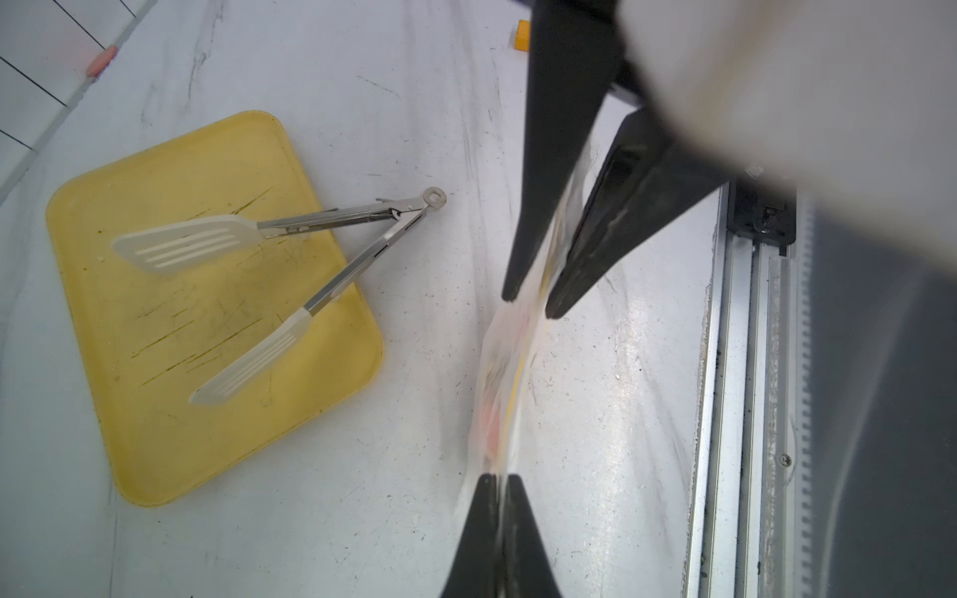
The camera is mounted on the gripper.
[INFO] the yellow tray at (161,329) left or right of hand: Left.
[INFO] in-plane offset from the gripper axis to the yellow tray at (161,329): Left by 0.290 m, down by 0.065 m.
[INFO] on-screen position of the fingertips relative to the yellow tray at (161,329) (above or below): Below.
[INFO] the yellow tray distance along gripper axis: 0.187 m.
